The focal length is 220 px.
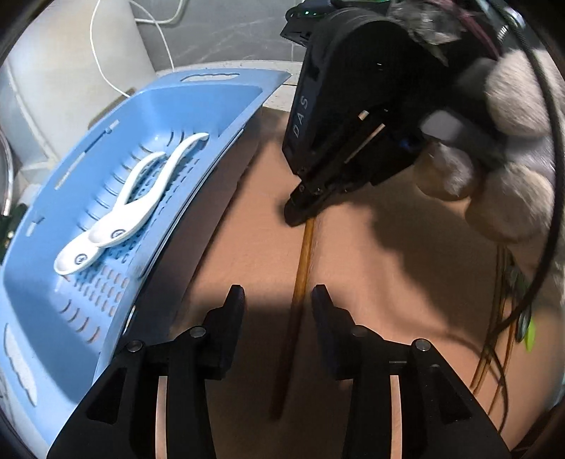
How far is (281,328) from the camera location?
0.466 ft

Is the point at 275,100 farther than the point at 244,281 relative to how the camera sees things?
Yes

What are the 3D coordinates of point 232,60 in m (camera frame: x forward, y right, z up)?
(0.318, -0.090, 0.341)

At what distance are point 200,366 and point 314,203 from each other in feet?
0.423

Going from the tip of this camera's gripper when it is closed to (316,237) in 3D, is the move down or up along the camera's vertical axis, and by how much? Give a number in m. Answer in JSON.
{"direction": "up", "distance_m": 0.032}

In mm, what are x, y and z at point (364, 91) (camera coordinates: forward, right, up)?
(67, 34, 56)

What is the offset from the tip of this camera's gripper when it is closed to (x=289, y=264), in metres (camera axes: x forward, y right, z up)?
(0.036, 0.009, 0.011)

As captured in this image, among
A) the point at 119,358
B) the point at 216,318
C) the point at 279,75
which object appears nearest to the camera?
the point at 119,358

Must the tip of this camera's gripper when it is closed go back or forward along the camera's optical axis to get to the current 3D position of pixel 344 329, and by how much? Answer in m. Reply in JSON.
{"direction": "back", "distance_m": 0.055}

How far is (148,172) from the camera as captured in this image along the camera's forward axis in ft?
0.673

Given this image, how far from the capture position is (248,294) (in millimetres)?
157

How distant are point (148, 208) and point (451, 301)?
28.3 cm

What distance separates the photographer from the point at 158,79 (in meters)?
0.203

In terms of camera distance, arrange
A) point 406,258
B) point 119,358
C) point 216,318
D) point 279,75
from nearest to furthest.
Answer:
point 119,358, point 216,318, point 406,258, point 279,75

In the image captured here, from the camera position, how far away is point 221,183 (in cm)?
15.1

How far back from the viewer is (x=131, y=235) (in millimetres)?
159

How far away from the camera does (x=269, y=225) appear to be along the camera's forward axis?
0.610ft

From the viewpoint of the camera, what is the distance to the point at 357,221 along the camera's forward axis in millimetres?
179

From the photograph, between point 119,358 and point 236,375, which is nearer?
point 119,358

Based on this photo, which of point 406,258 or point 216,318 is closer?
point 216,318

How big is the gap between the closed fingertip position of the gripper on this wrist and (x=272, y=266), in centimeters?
3.9

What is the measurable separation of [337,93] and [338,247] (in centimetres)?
12.1

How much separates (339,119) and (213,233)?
13.4 centimetres

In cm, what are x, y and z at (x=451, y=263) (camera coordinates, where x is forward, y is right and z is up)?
(15.5, 16.4, -2.8)

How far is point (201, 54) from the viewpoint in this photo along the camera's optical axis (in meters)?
0.305

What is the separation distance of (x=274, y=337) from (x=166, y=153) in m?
0.223

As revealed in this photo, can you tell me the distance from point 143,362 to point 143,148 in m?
0.256
